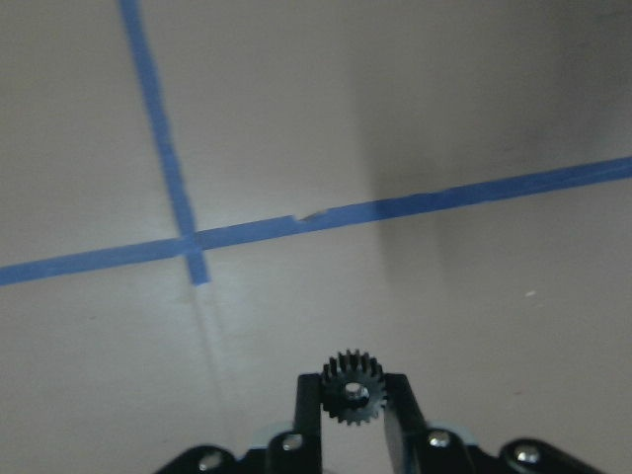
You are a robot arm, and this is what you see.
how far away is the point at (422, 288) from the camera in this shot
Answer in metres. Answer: It's about 0.232 meters away.
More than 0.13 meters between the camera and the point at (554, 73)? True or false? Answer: True.
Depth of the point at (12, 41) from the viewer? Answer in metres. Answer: The point at (12, 41) sits about 0.216 meters away.
